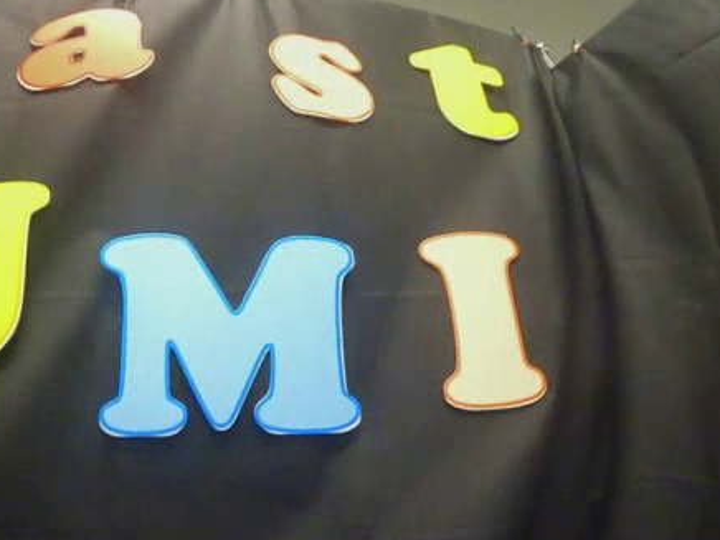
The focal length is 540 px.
(1) In this picture, how far from the camera is pixel x=23, y=152? Reply in plain English.
Solution: It's roughly 0.675 m from the lens.
(2) Measure how far pixel x=408, y=271 and pixel x=426, y=375 are from each other. Reply in plain English.
Solution: That's roughly 0.172 m.
(3) Distance from camera to pixel x=448, y=238: does it exceed 2 m? (yes/no)
Solution: No.
(4) How far off is pixel x=466, y=123 from whoever took this picture? Reply in plain English.
Solution: Roughly 0.975 m from the viewpoint.
